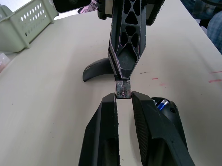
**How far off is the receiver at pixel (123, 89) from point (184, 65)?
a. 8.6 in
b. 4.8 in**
a.

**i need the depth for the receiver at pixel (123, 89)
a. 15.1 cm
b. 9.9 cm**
b.

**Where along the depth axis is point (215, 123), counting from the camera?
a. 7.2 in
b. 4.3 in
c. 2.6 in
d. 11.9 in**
a.

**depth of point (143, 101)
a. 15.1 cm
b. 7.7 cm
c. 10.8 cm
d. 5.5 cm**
b.

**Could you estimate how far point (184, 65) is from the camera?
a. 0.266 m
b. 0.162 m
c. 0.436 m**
a.

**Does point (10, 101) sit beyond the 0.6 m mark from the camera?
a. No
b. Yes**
a.

